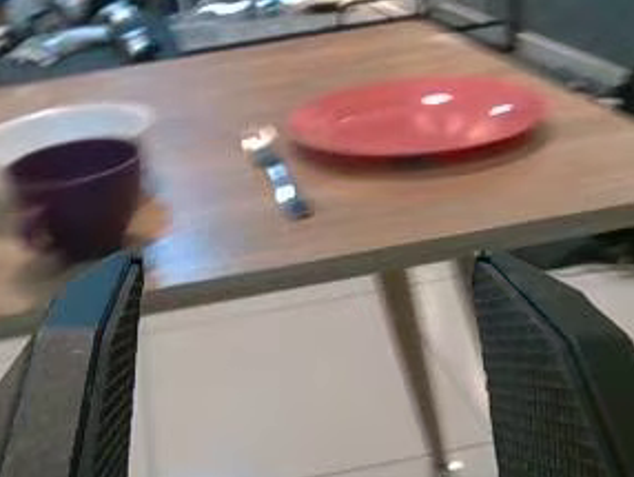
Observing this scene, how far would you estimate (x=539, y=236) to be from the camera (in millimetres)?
595

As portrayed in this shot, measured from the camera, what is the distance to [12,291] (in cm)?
57.0

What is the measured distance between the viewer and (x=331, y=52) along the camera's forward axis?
1.072 meters

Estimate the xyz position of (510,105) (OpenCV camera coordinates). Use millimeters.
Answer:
(161, -114, 773)

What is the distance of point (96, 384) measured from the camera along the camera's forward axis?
82 millimetres

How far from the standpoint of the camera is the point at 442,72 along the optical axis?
3.069 ft

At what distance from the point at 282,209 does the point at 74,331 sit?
1.785 ft

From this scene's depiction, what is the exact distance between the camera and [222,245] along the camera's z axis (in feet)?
1.949

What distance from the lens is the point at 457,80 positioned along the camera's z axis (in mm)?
845

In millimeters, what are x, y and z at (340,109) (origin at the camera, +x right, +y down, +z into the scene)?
(20, -117, 807)

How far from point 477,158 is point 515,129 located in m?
0.039

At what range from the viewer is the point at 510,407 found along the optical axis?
3.96 inches

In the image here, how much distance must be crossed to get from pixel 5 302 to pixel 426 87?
1.469 feet

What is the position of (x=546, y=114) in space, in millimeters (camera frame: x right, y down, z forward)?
(189, -106, 770)

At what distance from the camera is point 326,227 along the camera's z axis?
0.605 m

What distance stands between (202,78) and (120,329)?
95.5cm

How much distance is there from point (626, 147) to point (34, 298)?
434 mm
